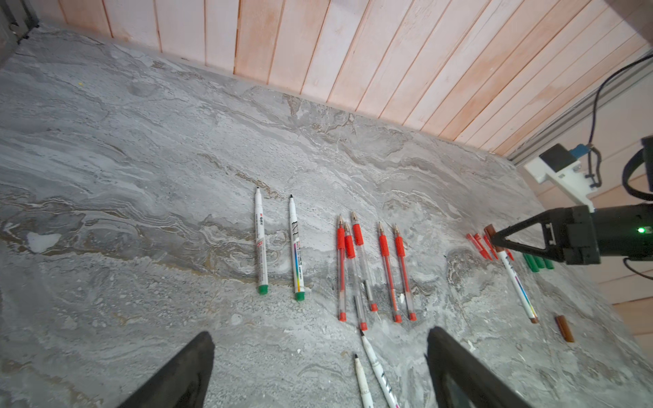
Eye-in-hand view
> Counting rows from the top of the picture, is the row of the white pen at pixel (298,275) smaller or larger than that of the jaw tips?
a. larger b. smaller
b
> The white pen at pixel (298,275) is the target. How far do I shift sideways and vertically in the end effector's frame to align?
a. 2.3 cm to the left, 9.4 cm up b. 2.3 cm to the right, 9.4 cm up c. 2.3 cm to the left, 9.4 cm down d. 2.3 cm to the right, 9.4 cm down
c
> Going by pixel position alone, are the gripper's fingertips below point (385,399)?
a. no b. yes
a
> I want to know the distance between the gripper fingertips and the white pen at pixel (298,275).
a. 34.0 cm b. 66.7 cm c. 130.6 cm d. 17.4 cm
d
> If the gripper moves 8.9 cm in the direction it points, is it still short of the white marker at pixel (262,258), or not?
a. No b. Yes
b
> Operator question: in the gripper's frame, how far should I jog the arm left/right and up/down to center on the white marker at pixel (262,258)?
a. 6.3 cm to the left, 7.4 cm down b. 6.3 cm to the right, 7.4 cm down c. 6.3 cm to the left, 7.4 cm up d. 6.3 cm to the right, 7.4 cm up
a
